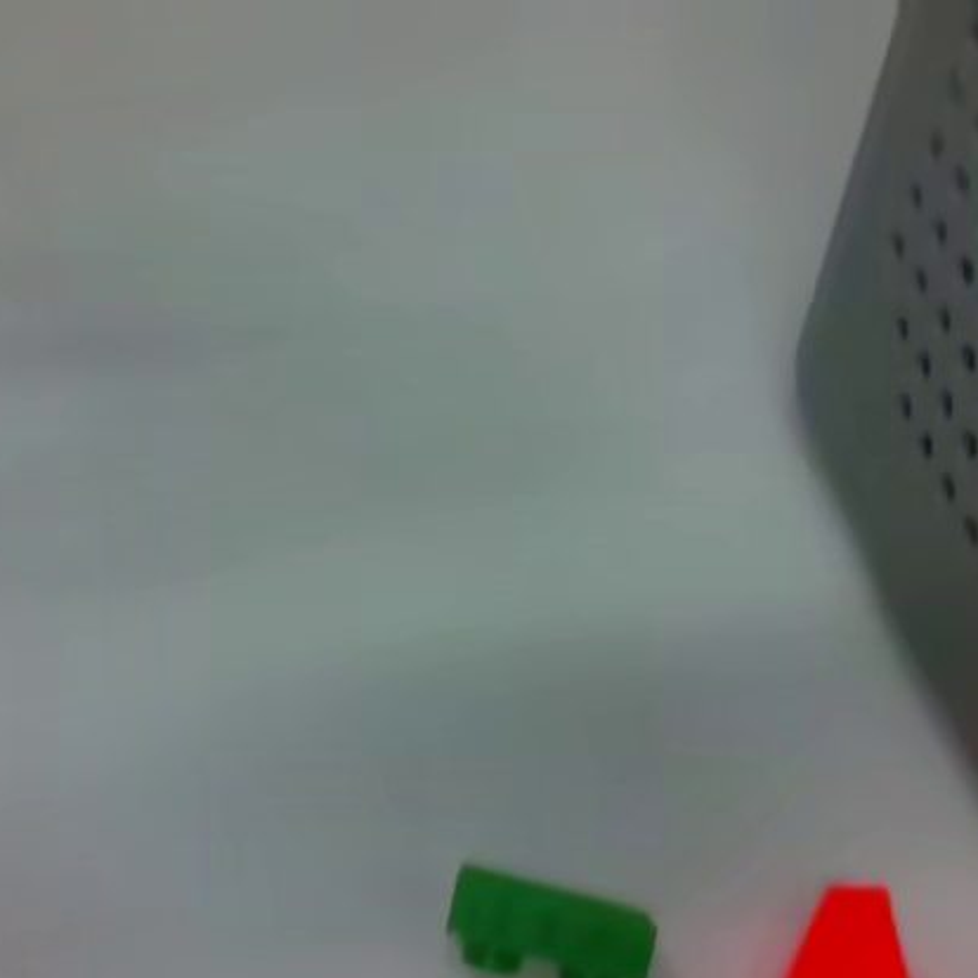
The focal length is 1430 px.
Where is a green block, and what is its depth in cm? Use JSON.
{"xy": [551, 929], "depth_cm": 22.5}
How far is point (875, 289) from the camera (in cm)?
26.4
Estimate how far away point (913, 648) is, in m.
0.267
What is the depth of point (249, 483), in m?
0.298
